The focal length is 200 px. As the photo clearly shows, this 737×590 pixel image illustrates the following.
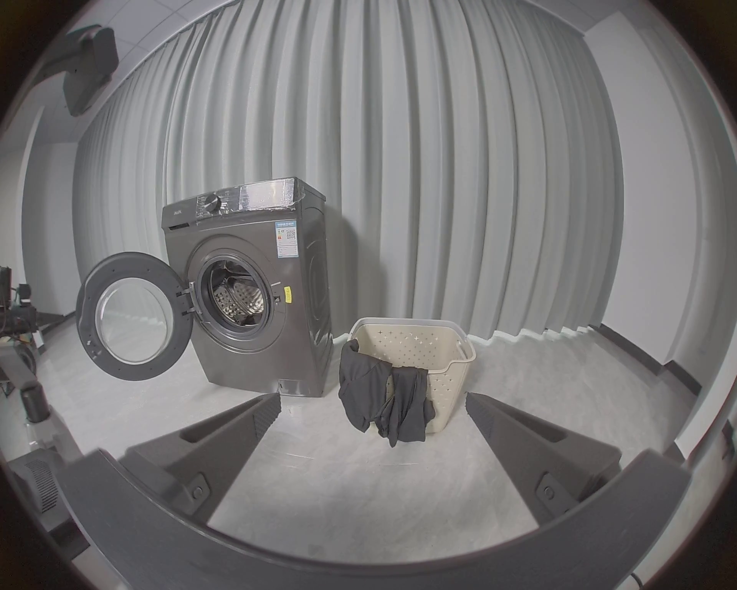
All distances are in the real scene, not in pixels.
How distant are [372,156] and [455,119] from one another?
501 millimetres

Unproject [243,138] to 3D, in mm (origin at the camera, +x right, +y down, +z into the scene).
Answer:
(-772, -954, 898)

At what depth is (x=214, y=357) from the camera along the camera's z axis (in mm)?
728

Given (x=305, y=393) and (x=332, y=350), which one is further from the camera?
(x=332, y=350)

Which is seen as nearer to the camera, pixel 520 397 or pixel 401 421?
pixel 401 421

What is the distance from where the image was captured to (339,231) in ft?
3.537

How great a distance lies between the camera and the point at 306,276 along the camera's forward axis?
630mm

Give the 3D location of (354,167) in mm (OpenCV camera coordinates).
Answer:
(-79, -653, 925)

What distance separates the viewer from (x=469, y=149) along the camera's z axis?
0.839 m

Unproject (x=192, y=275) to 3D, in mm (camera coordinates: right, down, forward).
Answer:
(-684, -73, 613)

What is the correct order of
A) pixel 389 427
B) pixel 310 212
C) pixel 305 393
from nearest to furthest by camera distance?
pixel 389 427 < pixel 310 212 < pixel 305 393

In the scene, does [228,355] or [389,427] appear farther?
[228,355]

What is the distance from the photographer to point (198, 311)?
2.163 ft

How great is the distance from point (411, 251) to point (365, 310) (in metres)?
0.432

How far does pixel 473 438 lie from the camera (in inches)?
23.05

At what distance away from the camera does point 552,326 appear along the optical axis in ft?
3.794

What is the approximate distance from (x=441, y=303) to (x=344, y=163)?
0.975 m

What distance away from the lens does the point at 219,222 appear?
1.771 feet

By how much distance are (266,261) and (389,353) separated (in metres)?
0.578

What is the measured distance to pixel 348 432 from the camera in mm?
650

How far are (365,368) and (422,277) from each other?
74.2 centimetres

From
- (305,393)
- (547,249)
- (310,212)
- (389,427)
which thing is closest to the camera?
(389,427)

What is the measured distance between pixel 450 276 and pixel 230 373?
1252mm
